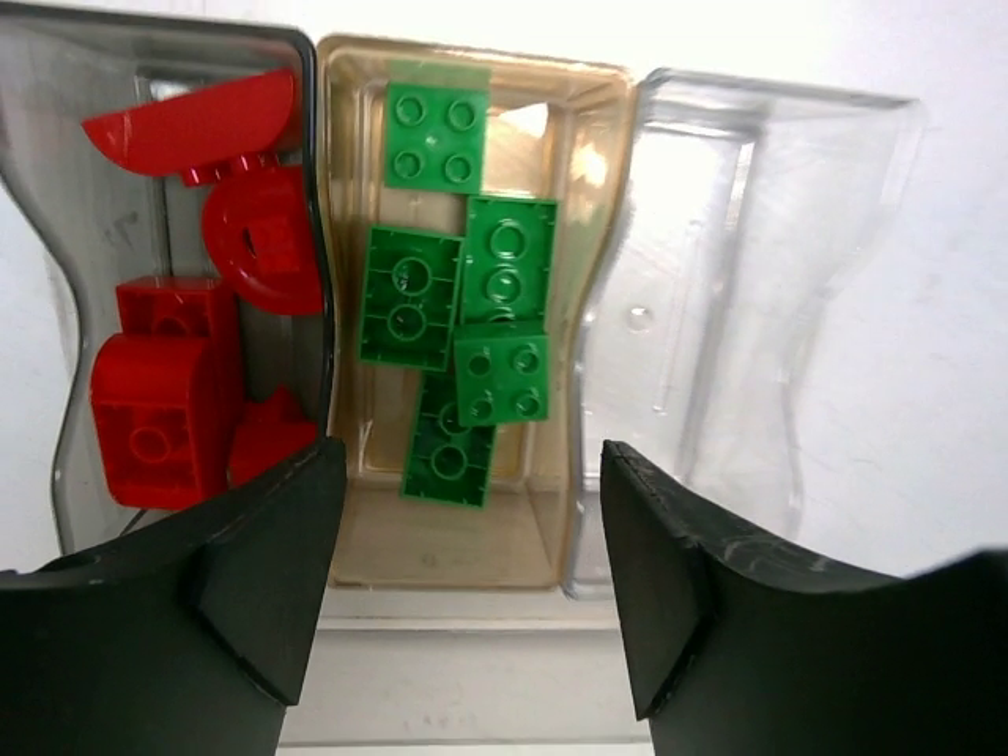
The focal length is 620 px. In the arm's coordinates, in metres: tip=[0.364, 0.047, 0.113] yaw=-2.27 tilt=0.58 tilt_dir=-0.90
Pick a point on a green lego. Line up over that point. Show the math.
Green lego: pixel (435, 125)
Where the gripper would land: (454, 377)
Error right in the image ≈ -0.004 m
Error up in the image ≈ 0.079 m
Image right, in the arm's axes = (cos(yaw), sin(yaw)) = (cos(-2.27), sin(-2.27)) = (-0.644, -0.765)
Image up, in the arm's axes = (-sin(yaw), cos(yaw)) = (0.765, -0.644)
Move = error right × image right + error up × image up = -0.004 × (-0.644, -0.765) + 0.079 × (0.765, -0.644) = (0.063, -0.048) m
Target = tip + move = (0.364, 0.047) + (0.063, -0.048) = (0.427, -0.001) m
Length of the move = √(0.063² + (-0.048)²) = 0.079 m
Lined up before moving (within 0.02 m)? 0.079 ≥ 0.02, so no
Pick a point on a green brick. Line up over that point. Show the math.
Green brick: pixel (501, 358)
Where the gripper would land: (454, 377)
Error right in the image ≈ 0.016 m
Error up in the image ≈ 0.006 m
Image right, in the arm's axes = (cos(yaw), sin(yaw)) = (cos(-2.27), sin(-2.27)) = (-0.644, -0.765)
Image up, in the arm's axes = (-sin(yaw), cos(yaw)) = (0.765, -0.644)
Move = error right × image right + error up × image up = 0.016 × (-0.644, -0.765) + 0.006 × (0.765, -0.644) = (-0.006, -0.016) m
Target = tip + move = (0.364, 0.047) + (-0.006, -0.016) = (0.358, 0.031) m
Length of the move = √((-0.006)² + (-0.016)²) = 0.017 m
Lined up before moving (within 0.02 m)? 0.017 < 0.02, so yes
